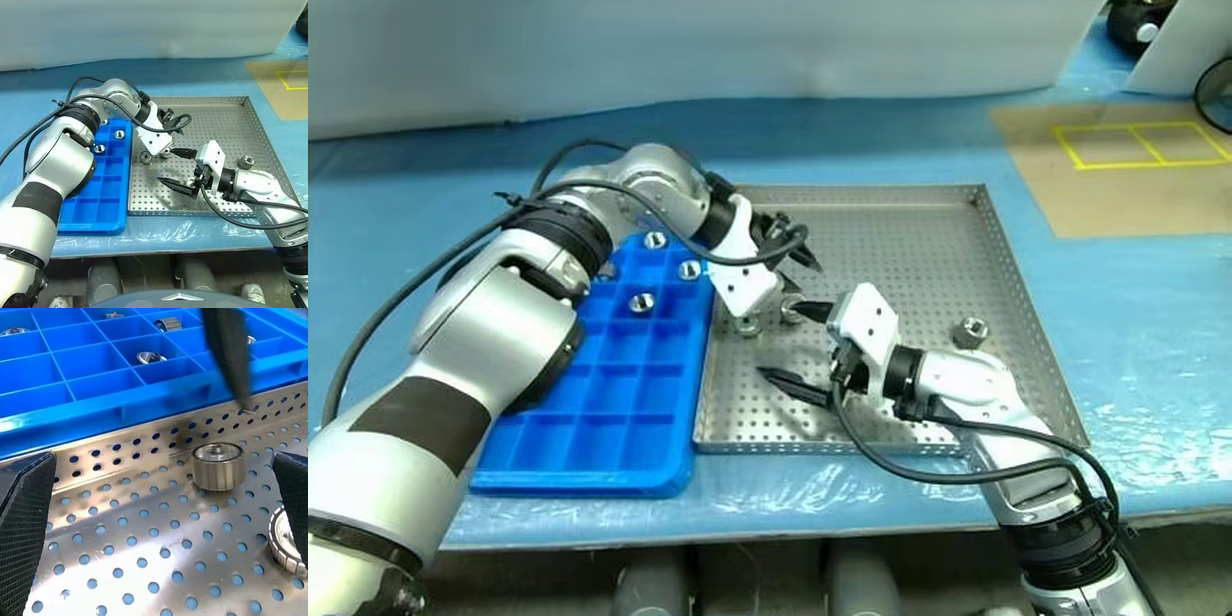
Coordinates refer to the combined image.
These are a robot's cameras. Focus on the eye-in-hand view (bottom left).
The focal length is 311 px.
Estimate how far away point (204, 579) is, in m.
0.16
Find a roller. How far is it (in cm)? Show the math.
Position in the image: (217, 464)
Opposite edges: (193, 467), (244, 467)
Size in the image = 244 − 193 = 51 px
Real size ≈ 3.3 cm
Depth = focal length × real size / size in the image = 311 × 3.3 / 51 = 20.1 cm
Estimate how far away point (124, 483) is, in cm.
20.8
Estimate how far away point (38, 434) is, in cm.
17.8
